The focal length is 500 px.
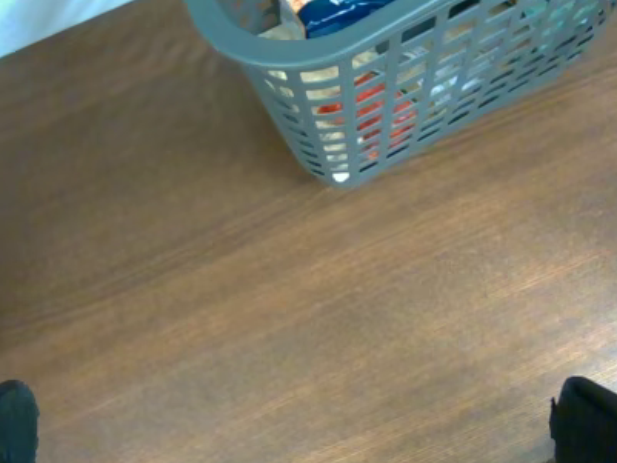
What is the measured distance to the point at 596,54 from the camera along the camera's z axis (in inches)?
22.48

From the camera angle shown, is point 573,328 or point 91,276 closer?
point 573,328

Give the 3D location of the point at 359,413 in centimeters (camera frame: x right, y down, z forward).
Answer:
(4.8, 17.0, 46.7)

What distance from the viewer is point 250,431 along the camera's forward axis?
0.474 metres

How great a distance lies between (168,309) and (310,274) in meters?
0.154

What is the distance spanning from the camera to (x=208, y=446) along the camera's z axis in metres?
0.474

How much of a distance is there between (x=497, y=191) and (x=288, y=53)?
33.2 centimetres

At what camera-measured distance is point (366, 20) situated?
0.285 metres

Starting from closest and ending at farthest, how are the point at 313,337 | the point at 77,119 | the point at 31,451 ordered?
the point at 31,451
the point at 313,337
the point at 77,119

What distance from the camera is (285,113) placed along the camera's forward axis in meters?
0.397

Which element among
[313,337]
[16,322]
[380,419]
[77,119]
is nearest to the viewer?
[380,419]

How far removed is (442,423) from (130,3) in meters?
0.672

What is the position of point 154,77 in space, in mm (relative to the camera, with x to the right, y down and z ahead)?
(-200, -200, 648)

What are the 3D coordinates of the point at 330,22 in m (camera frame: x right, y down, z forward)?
(0.022, -0.217, 0.517)

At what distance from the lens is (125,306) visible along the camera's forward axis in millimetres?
538

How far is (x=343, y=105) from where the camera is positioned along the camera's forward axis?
1.200 ft

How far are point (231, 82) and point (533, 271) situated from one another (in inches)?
16.33

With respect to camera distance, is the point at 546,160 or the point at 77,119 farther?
the point at 77,119

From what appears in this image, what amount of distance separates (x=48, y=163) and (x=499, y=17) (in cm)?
53.7

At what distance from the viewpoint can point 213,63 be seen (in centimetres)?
64.4

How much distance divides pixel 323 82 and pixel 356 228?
9.12 inches

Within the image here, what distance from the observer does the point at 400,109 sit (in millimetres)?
431

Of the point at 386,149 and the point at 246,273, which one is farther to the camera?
the point at 246,273
